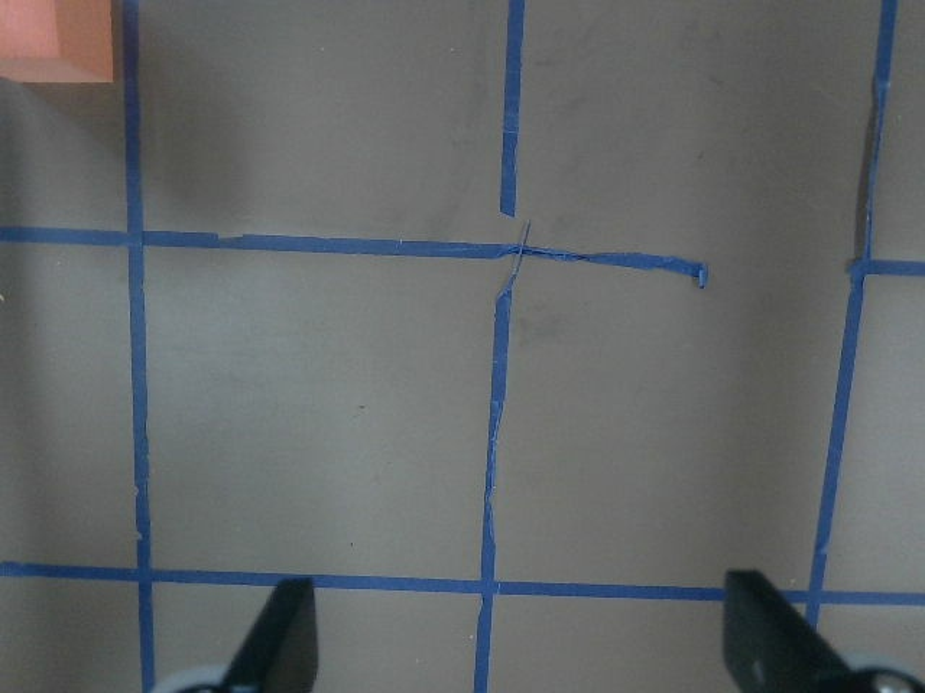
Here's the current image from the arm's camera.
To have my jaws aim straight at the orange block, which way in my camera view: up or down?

Up

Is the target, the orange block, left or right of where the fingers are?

Left

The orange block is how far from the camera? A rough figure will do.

36 centimeters

